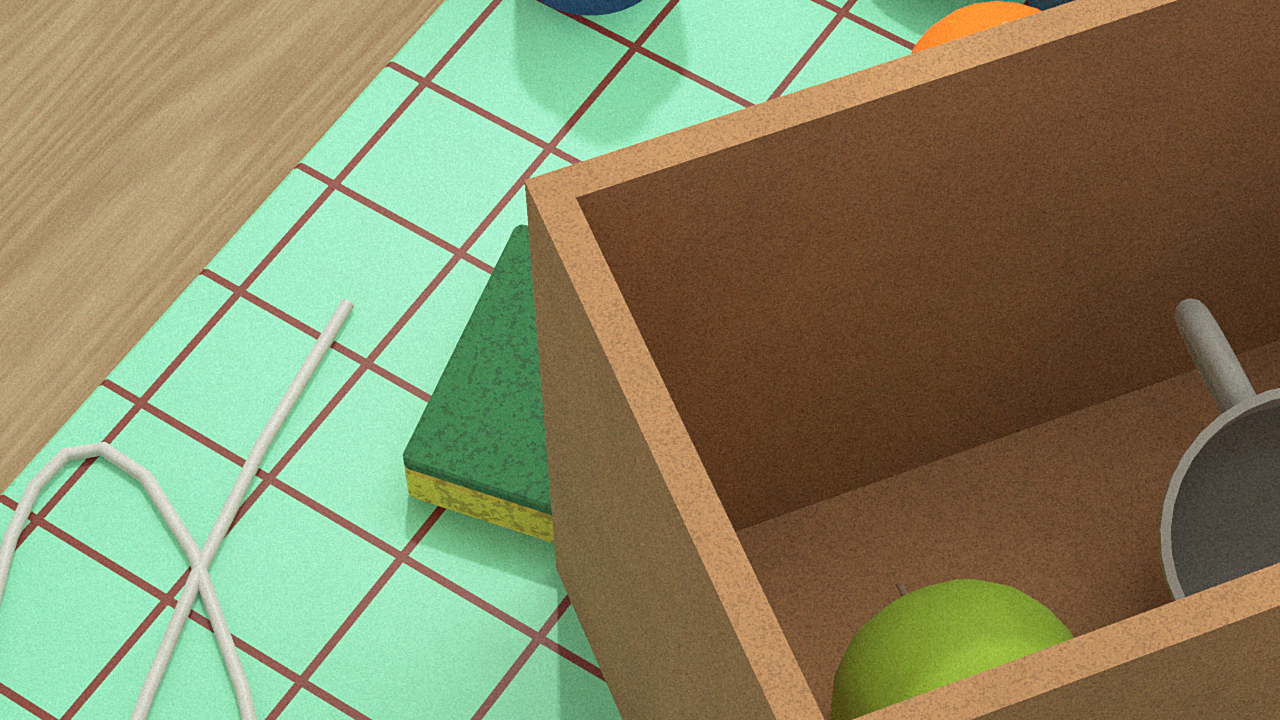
How far away from the viewer does the mug at column 1222, row 474 sit?
Answer:
Around 1027 mm
Estimate depth: pixel column 1116, row 313.
Answer:
Around 1064 mm
Say which is more distant from the camera: pixel column 462, row 447 or pixel column 22, row 82.
Answer:
Pixel column 22, row 82
How far would I have to move to get from the mug at column 1222, row 474 to pixel column 355, row 136 in a straight line?
Answer:
Around 352 mm
Depth reading at pixel column 929, row 313?
Answer:
Around 1018 mm
